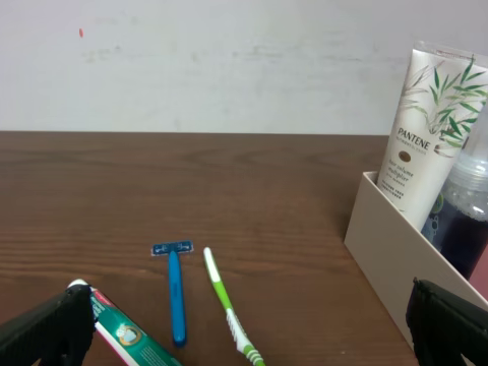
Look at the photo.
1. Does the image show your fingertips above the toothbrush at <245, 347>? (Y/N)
Y.
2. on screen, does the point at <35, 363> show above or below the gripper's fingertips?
Below.
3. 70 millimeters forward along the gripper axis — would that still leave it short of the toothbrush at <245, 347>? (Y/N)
Y.
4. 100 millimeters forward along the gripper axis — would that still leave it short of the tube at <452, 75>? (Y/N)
Y.
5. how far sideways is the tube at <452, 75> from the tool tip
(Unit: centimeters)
Right by 14.9 centimeters.
